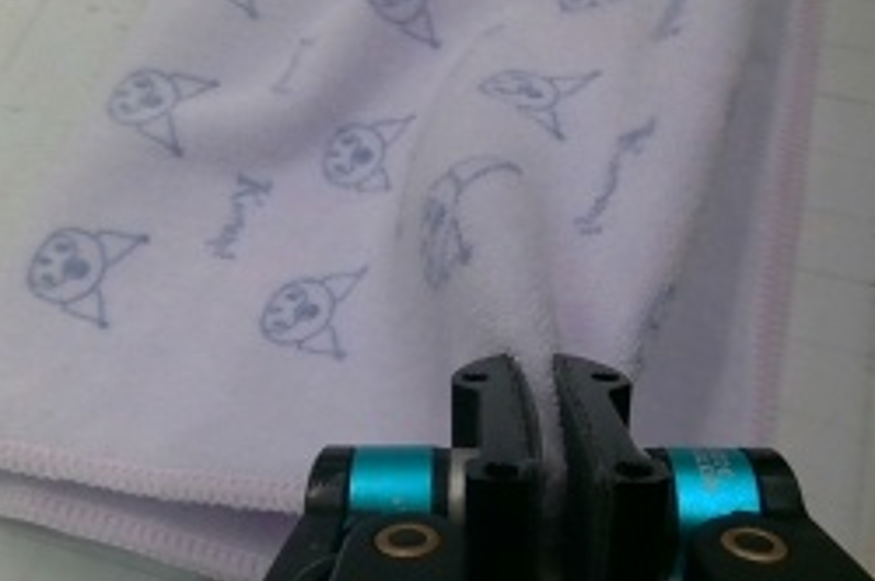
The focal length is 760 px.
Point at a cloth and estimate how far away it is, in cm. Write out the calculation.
Pixel: (348, 152)
Edges: (1, 274), (785, 274)
Size in pixels = 785 - 1 = 784 px
True size ~ 20.0 cm
Depth = focal length * true size / size in pixels = 760 * 20.0 / 784 = 19.4 cm
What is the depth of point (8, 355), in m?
0.185
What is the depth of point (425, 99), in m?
0.209
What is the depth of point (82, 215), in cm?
19.8
